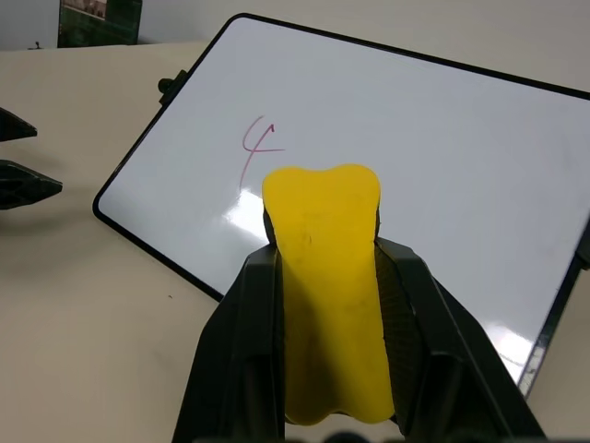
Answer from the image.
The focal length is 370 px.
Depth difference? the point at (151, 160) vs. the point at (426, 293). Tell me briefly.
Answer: About 195 millimetres further away.
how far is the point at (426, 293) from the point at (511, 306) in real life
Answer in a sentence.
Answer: My estimate is 142 millimetres.
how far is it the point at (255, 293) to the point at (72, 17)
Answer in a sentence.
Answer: It's about 961 millimetres.
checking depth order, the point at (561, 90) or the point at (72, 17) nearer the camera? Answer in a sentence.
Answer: The point at (561, 90) is nearer.
